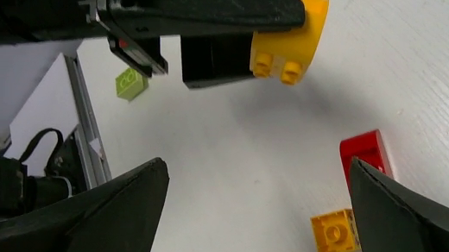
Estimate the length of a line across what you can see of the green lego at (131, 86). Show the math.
Physical size ≈ 3.9 cm
Endpoints: (121, 73), (138, 94)
Size in the image = √((138 - 121)² + (94 - 73)²) = 27 px
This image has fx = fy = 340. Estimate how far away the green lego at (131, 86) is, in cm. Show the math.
Distance from the camera = focal length × physical size / size in the image = 340 × 3.9 / 27 = 49.1 cm
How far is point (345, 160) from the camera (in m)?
0.272
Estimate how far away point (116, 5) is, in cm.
13.4
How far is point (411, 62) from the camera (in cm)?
28.0
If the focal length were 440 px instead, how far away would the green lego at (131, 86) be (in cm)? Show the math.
Distance from the camera = focal length × physical size / size in the image = 440 × 3.9 / 27 = 63.6 cm
